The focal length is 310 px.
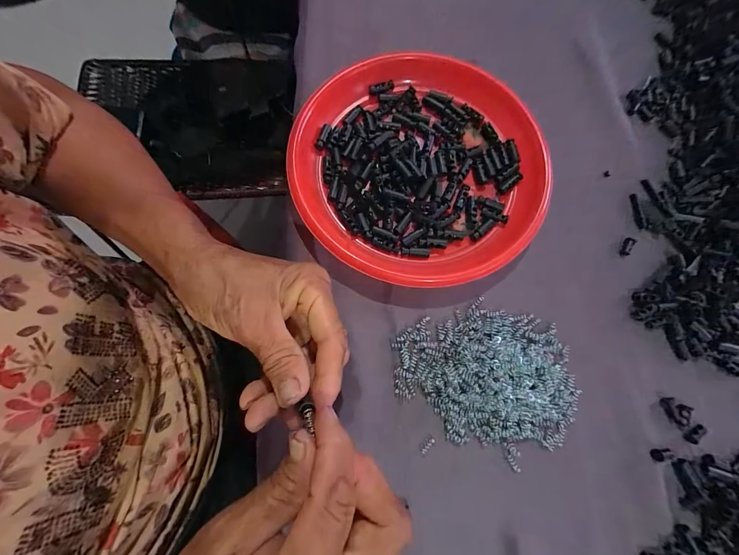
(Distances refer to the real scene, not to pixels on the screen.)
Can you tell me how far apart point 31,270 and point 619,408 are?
1.344 feet

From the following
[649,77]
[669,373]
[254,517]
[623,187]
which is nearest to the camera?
[254,517]

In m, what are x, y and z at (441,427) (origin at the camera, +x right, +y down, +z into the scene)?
(0.057, 0.117, 0.244)

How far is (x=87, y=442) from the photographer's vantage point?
18.6 cm

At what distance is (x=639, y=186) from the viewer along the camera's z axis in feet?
0.991

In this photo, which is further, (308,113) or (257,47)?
(257,47)

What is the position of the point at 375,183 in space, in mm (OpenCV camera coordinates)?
(5, -85, 282)

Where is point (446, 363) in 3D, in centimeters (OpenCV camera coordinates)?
(6.2, 6.9, 25.3)

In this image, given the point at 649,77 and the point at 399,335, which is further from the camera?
the point at 649,77

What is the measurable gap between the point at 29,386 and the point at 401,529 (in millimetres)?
198

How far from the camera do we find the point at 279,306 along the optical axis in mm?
180

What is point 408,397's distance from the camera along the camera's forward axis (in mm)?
250

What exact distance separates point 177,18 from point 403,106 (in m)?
0.614

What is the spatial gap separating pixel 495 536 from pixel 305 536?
18.6 cm

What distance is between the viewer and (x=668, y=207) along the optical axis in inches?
11.60

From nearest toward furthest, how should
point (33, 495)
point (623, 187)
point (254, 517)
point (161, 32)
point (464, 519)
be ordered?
1. point (254, 517)
2. point (33, 495)
3. point (464, 519)
4. point (623, 187)
5. point (161, 32)

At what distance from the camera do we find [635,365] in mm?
260

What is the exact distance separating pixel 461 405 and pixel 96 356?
9.98 inches

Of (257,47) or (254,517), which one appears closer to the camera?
(254,517)

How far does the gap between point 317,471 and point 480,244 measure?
220mm

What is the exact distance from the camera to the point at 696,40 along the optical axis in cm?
33.5

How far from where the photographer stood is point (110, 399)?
206 mm

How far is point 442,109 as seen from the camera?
309 mm
